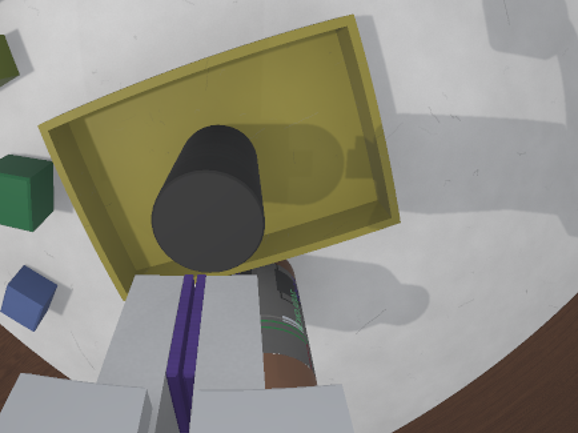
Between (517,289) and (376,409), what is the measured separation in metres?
0.166

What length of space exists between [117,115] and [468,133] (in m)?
0.213

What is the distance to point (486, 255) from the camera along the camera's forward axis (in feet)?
0.901

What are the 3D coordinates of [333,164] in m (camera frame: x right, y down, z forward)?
(0.026, -0.030, 0.227)

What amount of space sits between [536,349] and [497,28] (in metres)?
1.926

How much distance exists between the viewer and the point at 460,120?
0.746 ft

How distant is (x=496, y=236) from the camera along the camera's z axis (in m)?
0.269

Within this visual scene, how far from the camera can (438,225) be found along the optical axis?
10.14 inches

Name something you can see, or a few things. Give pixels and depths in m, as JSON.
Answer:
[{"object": "cylinder", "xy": [211, 203], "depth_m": 0.143}, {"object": "tray", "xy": [285, 123], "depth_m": 0.213}, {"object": "block", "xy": [19, 192], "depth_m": 0.181}]

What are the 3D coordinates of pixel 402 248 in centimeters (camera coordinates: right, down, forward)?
(7.7, 2.2, 26.1)

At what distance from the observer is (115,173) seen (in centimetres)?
21.4

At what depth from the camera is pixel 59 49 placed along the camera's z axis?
0.596 ft

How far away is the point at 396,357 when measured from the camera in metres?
0.308

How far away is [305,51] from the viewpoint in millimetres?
198
